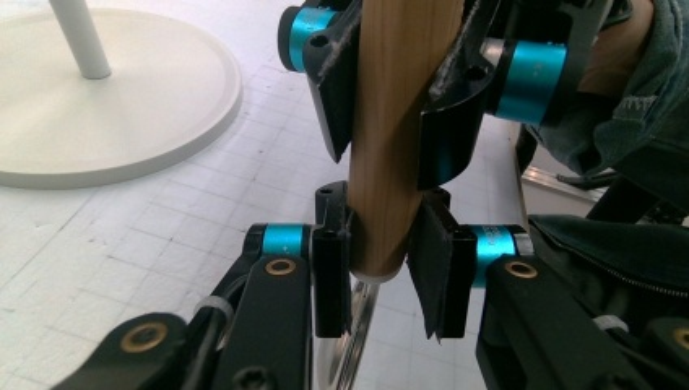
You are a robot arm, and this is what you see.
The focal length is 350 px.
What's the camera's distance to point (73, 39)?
The distance between the camera and point (73, 39) comes out to 9.2 inches.
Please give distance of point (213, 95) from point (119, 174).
Point (213, 95) and point (119, 174) are 3.7 inches apart.
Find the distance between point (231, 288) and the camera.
The picture puts point (231, 288) at a depth of 2.8 inches.
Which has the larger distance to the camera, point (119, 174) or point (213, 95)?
Of point (119, 174) and point (213, 95), the one sitting further away is point (213, 95).
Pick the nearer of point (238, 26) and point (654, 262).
In this photo, of point (238, 26) and point (654, 262), the one closer to the camera is point (654, 262).
